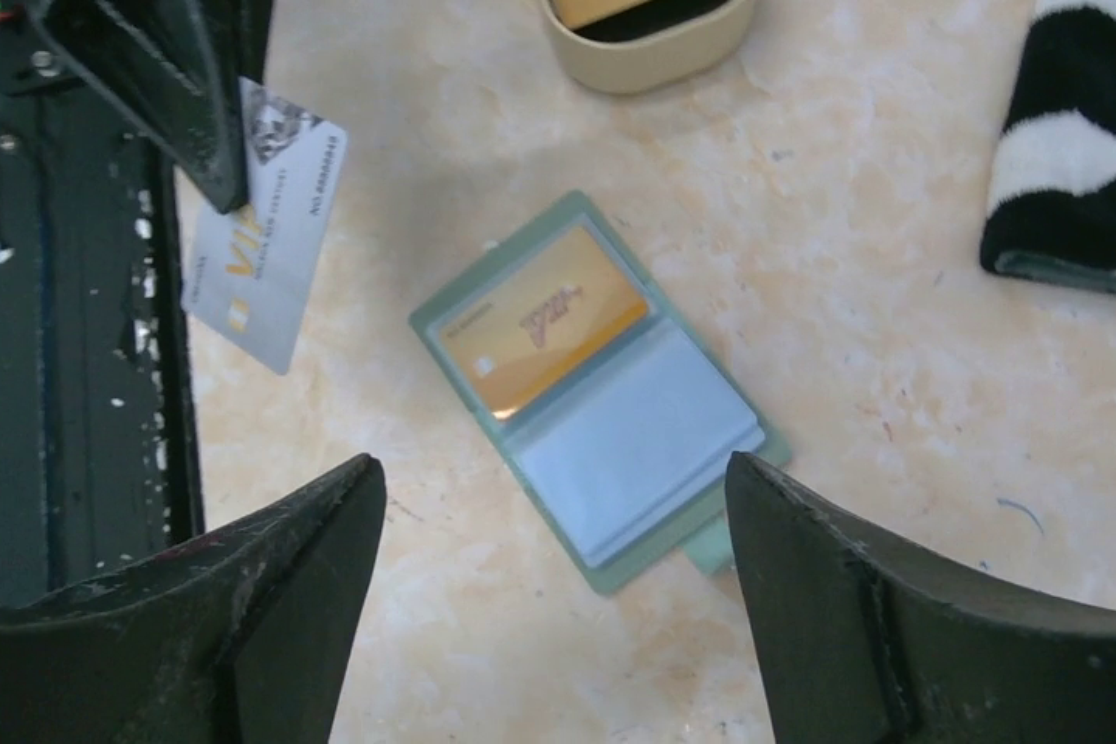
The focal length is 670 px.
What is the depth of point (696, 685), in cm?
27.9
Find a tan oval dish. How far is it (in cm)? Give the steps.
Location: (633, 65)
Opposite edges: (554, 47), (737, 47)
Size in pixels = 737 - 554 = 183 px
Real size ≈ 8.8 cm
Depth = focal length * real size / size in pixels = 670 * 8.8 / 183 = 32.2 cm
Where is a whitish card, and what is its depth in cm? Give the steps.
Location: (254, 244)
Opposite edges: (232, 341), (293, 104)
Size in pixels = sqrt((293 - 232)^2 + (341 - 104)^2) = 245 px
Real size ≈ 8.4 cm
Depth = focal length * real size / size in pixels = 670 * 8.4 / 245 = 23.0 cm
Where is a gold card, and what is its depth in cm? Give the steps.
Location: (564, 303)
Opposite edges: (466, 378), (616, 265)
Size in pixels = sqrt((616 - 466)^2 + (378 - 265)^2) = 188 px
Real size ≈ 8.6 cm
Depth = focal length * real size / size in pixels = 670 * 8.6 / 188 = 30.6 cm
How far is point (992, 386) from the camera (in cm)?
28.5
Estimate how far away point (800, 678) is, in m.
0.102
